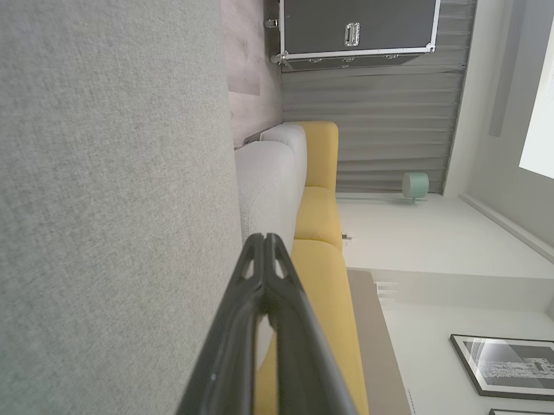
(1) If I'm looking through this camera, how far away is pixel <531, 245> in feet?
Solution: 7.5 feet
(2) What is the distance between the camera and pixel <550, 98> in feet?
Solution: 7.5 feet
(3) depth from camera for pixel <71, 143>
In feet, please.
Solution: 0.4 feet
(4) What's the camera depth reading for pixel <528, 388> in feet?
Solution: 4.5 feet
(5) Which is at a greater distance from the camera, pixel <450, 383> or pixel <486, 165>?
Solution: Pixel <486, 165>
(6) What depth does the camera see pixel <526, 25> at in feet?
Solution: 8.5 feet
